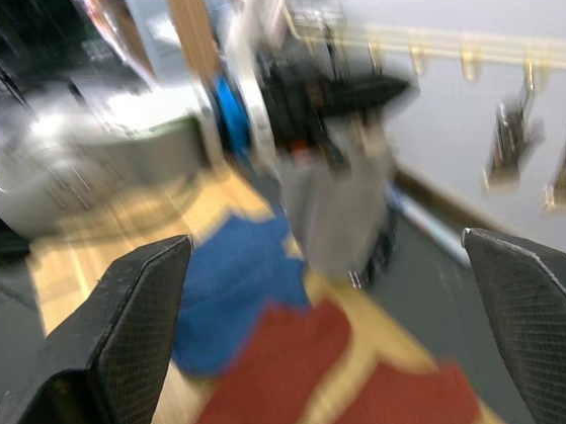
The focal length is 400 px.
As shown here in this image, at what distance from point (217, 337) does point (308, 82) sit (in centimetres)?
26.6

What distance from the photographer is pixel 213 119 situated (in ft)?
0.754

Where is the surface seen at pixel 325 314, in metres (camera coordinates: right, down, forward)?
(0.044, 0.105, 0.409)

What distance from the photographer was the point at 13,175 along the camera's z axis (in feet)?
0.692

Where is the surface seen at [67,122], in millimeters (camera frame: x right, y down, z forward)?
(-115, -47, 213)

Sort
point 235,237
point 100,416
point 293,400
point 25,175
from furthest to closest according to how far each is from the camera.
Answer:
point 235,237 > point 293,400 > point 25,175 > point 100,416

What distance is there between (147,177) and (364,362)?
10.42 inches

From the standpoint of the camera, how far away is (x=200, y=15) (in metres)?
0.513

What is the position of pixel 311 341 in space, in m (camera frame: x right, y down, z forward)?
(0.028, 0.126, 0.389)

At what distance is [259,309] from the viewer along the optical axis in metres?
0.416

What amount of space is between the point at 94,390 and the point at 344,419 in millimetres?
332

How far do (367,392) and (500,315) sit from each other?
30.7 centimetres

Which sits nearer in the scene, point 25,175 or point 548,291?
point 548,291

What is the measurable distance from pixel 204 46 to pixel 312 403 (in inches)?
17.73

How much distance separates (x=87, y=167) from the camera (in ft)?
0.706

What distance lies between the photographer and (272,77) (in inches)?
9.26

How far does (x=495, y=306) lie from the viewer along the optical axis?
3.50 inches

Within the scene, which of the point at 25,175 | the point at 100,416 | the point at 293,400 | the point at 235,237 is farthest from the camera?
the point at 235,237

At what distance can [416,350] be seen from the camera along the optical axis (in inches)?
15.02

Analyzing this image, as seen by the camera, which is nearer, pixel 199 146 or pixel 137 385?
pixel 137 385

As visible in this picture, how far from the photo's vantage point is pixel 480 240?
0.318ft

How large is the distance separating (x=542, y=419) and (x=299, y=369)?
0.319 m

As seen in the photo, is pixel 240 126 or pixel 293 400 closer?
pixel 240 126
